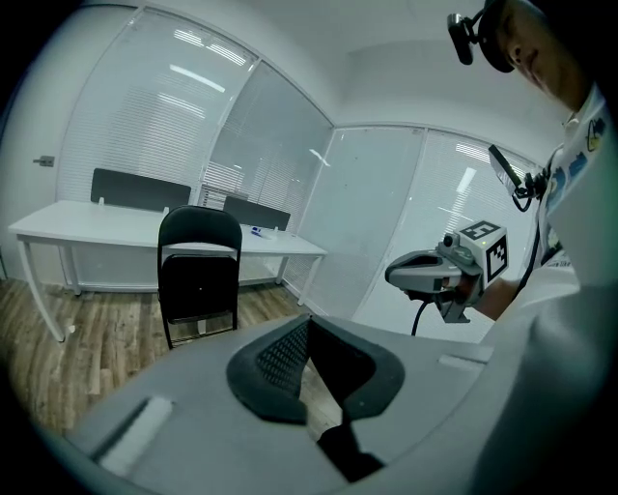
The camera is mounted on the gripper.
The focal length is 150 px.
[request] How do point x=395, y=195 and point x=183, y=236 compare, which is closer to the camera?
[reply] point x=183, y=236
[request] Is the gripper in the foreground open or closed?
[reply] The gripper is open.
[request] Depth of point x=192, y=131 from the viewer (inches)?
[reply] around 29.9 inches
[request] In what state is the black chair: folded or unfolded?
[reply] The black chair is unfolded.
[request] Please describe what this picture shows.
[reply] A fisheye view from a gripper shows a room with frosted glass partitions, white desks and a black chair, while a person at the right holds a device bearing black-and-white square markers.
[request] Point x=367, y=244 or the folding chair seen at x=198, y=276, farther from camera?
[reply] point x=367, y=244
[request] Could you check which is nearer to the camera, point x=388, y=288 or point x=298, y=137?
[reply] point x=388, y=288
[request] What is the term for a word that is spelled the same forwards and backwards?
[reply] A palindrome
